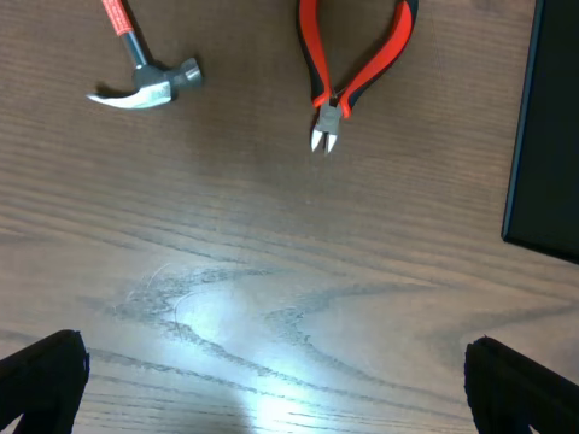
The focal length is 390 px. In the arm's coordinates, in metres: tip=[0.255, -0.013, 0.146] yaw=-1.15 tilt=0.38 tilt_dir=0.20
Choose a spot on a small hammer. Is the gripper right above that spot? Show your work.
Small hammer: at (157, 82)
Spot straight below the gripper: (256, 248)
Offset right in the image ≈ -0.058 m
Offset up in the image ≈ 0.098 m
Image right, in the arm's axes = (cos(yaw), sin(yaw)) = (cos(-1.15), sin(-1.15)) = (0.408, -0.913)
Image up, in the arm's axes = (-sin(yaw), cos(yaw)) = (0.913, 0.408)
Move = offset right × image right + offset up × image up = -0.058 × (0.408, -0.913) + 0.098 × (0.913, 0.408) = (0.066, 0.093) m
Goal = tip + move = (0.255, -0.013) + (0.066, 0.093) = (0.321, 0.080) m
Distance to move = √(0.066² + 0.093²) = 0.114 m
Lined up (within 0.02 m)? 0.114 ≥ 0.02, so no
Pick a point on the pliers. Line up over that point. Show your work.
Pliers: at (333, 103)
Spot straight below the gripper: (256, 248)
Offset right in the image ≈ 0.046 m
Offset up in the image ≈ 0.090 m
Image right, in the arm's axes = (cos(yaw), sin(yaw)) = (cos(-1.15), sin(-1.15)) = (0.408, -0.913)
Image up, in the arm's axes = (-sin(yaw), cos(yaw)) = (0.913, 0.408)
Move = offset right × image right + offset up × image up = 0.046 × (0.408, -0.913) + 0.090 × (0.913, 0.408) = (0.101, -0.005) m
Goal = tip + move = (0.255, -0.013) + (0.101, -0.005) = (0.356, -0.018) m
Distance to move = √(0.101² + (-0.005)²) = 0.101 m
Lined up to begin with (within 0.02 m)? 0.101 ≥ 0.02, so no
